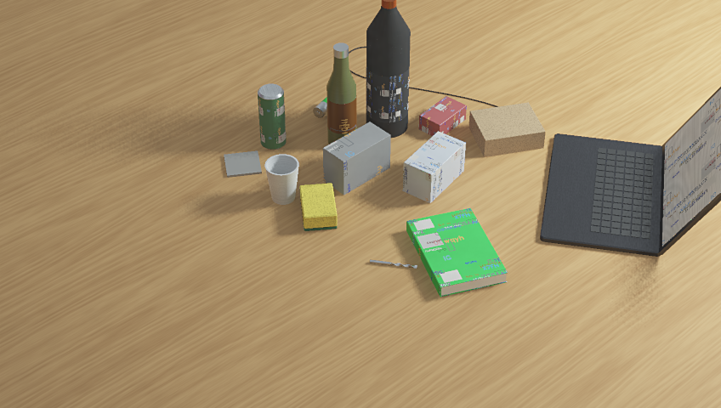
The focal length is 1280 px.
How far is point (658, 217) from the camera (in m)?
2.446
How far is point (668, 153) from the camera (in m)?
2.565
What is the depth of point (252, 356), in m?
2.187
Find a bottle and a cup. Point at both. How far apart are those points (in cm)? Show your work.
Bottle: at (388, 70), depth ≈ 254.6 cm
Cup: at (282, 178), depth ≈ 243.8 cm
Difference in the image plane ≈ 29.8 cm
Depth difference = 254.6 - 243.8 = 10.8 cm
Straight-line distance = sqrt(difference in the image plane^2 + depth difference^2) = sqrt(29.8^2 + 10.8^2) = 31.7 cm
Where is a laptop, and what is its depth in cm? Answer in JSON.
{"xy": [634, 187], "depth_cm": 251.3}
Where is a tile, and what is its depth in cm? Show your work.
Position in the image: (242, 164)
Edges: (226, 166), (259, 162)
Size in the image = sqrt((259 - 226)^2 + (166 - 162)^2) = 33 px
Real size ≈ 6.9 cm
Distance from the camera = focal length * real size / size in the image = 1280 * 6.9 / 33 = 267.6 cm
